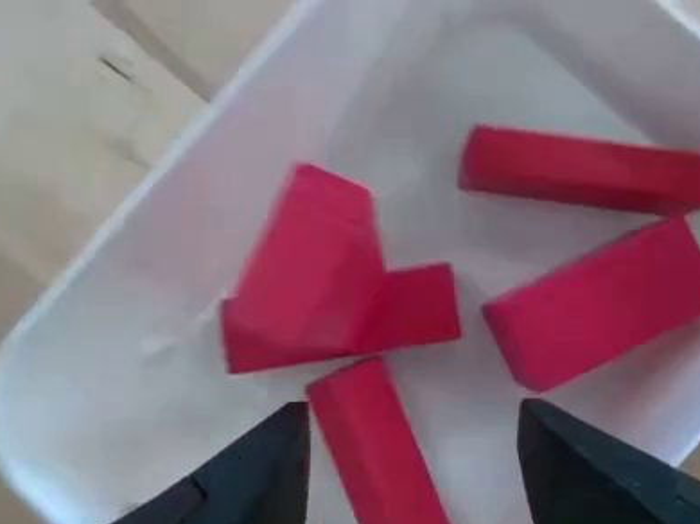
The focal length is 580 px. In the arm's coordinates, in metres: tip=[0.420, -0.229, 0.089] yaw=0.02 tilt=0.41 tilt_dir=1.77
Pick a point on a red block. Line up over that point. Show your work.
Red block: pixel (356, 402)
Going straight down, the gripper lands at: (414, 392)
Error right in the image ≈ -0.018 m
Error up in the image ≈ -0.002 m
Image right, in the arm's axes = (cos(yaw), sin(yaw)) = (cos(0.02), sin(0.02)) = (1.000, 0.020)
Image up, in the arm's axes = (-sin(yaw), cos(yaw)) = (-0.020, 1.000)
Move = error right × image right + error up × image up = -0.018 × (1.000, 0.020) + (-0.002) × (-0.020, 1.000) = (-0.018, -0.002) m
Goal = tip + move = (0.420, -0.229) + (-0.018, -0.002) = (0.402, -0.231) m
Distance to move = √((-0.018)² + (-0.002)²) = 0.018 m
Lined up before the move (within 0.02 m)? 0.018 < 0.02, so yes
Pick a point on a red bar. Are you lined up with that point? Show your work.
Red bar: pixel (519, 162)
Going straight down, the gripper lands at: (414, 392)
Error right in the image ≈ 0.030 m
Error up in the image ≈ 0.071 m
Image right, in the arm's axes = (cos(yaw), sin(yaw)) = (cos(0.02), sin(0.02)) = (1.000, 0.020)
Image up, in the arm's axes = (-sin(yaw), cos(yaw)) = (-0.020, 1.000)
Move = error right × image right + error up × image up = 0.030 × (1.000, 0.020) + 0.071 × (-0.020, 1.000) = (0.029, 0.072) m
Goal = tip + move = (0.420, -0.229) + (0.029, 0.072) = (0.449, -0.157) m
Distance to move = √(0.029² + 0.072²) = 0.078 m
Lined up (within 0.02 m)? 0.078 ≥ 0.02, so no
